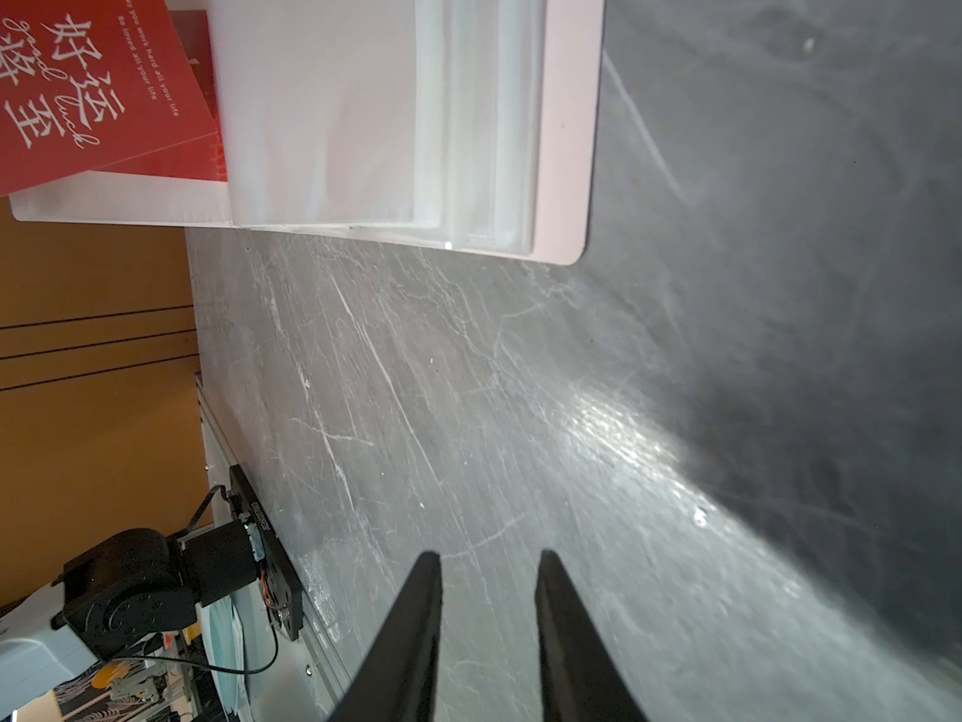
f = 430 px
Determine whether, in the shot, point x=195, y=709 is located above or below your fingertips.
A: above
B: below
B
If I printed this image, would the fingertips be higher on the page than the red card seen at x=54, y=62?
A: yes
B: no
B
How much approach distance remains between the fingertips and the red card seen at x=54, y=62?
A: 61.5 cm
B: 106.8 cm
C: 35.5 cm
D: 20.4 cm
D
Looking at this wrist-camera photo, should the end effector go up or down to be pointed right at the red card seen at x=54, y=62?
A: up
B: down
A
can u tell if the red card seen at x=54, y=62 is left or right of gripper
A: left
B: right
A
